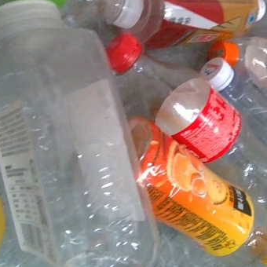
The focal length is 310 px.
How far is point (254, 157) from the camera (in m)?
0.29
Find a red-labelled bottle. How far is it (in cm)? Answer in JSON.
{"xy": [205, 124], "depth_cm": 24.7}
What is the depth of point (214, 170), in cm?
28.6
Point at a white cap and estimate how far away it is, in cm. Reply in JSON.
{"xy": [27, 15], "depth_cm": 17.5}
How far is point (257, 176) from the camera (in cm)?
30.0
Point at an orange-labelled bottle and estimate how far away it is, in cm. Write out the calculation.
Pixel: (205, 202)
Edges: (177, 229), (217, 176)
Size in the image = sqrt((217 - 177)**2 + (229 - 176)**2) = 66 px
Real size ~ 5.1 cm
Distance = focal length * real size / size in the image = 310 * 5.1 / 66 = 24.0 cm
